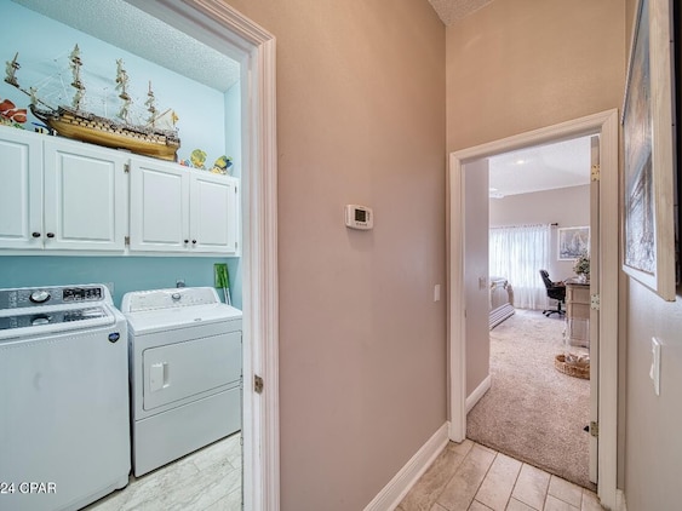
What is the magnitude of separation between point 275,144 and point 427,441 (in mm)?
1990

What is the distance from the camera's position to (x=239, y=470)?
6.18ft

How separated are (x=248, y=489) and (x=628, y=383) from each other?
1.83 meters

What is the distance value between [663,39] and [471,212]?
1996 millimetres

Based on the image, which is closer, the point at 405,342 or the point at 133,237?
the point at 405,342

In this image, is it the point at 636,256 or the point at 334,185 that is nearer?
the point at 636,256

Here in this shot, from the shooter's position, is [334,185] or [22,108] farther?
[22,108]

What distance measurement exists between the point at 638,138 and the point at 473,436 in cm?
212

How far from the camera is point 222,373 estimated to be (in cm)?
216

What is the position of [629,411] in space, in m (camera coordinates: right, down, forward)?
(1.42, 0.76, 1.20)

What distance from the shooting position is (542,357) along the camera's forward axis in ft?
11.1

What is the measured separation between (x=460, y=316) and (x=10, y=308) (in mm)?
2920

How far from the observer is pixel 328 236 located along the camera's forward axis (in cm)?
117

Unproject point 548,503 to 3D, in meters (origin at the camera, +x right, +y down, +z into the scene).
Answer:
(1.16, 1.38, 1.40)

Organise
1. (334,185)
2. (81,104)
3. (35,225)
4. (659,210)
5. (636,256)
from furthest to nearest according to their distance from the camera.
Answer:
(81,104) > (35,225) > (334,185) > (636,256) > (659,210)

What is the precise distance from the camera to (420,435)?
5.58 feet

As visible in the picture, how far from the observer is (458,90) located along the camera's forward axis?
73.6 inches

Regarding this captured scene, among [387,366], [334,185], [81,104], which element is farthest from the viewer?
[81,104]

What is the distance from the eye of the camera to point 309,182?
1.10 meters

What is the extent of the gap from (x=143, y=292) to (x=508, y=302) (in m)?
6.67

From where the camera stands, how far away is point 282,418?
3.34 ft

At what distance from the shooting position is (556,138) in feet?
4.87

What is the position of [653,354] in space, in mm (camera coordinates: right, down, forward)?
(866, 273, 673)
